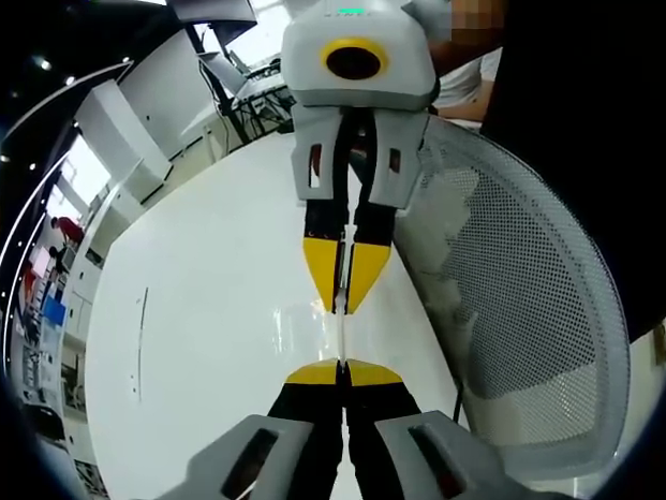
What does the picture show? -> A fisheye view of two grippers with yellow-tipped jaws meeting over a white tabletop, with a grey mesh object beside it and a bright office behind.
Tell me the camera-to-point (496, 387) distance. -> 17.1 cm
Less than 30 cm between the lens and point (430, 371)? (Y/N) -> Y
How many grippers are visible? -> Two grippers
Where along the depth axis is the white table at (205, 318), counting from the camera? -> 33.6 cm
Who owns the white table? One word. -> Unknown
